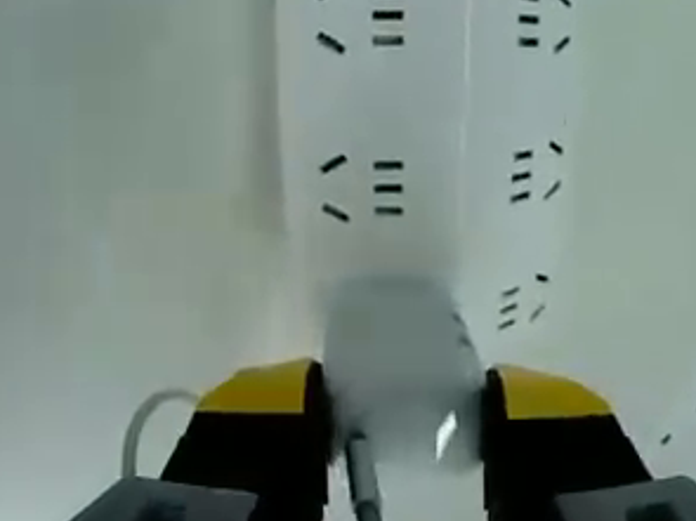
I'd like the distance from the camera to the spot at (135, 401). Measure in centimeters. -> 18.2 cm
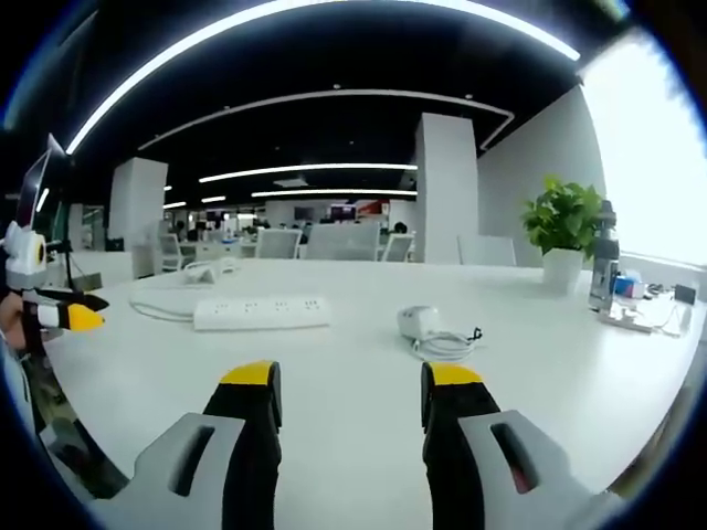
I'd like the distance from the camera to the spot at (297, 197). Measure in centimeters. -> 445.6 cm
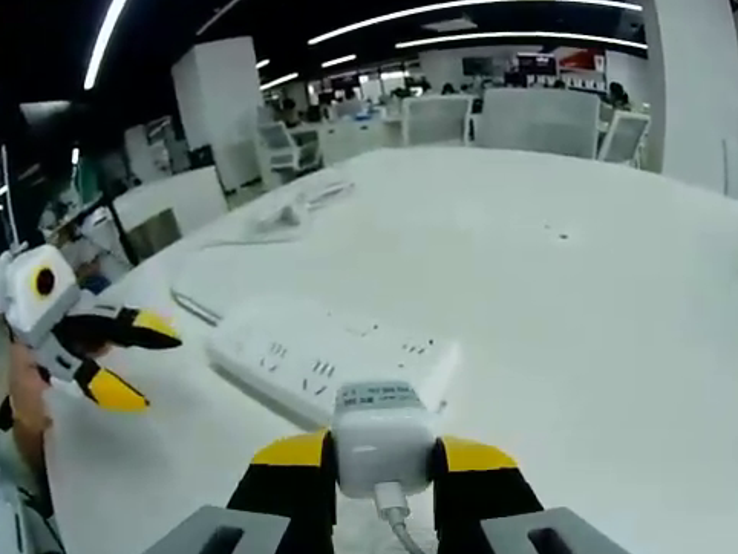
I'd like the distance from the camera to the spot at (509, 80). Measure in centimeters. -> 360.8 cm
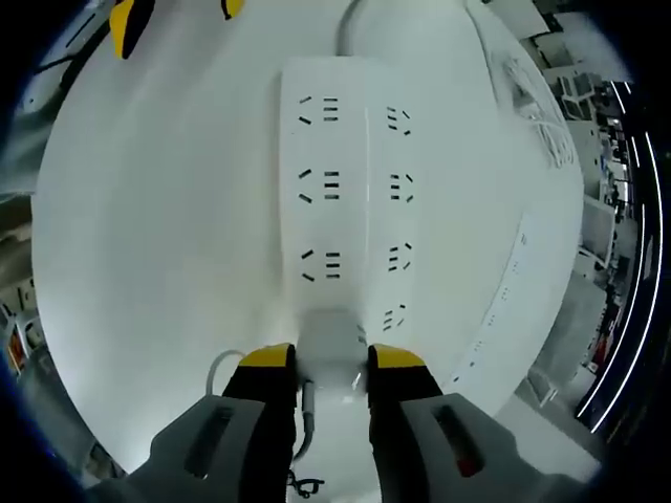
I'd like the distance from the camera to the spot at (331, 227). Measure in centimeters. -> 12.6 cm
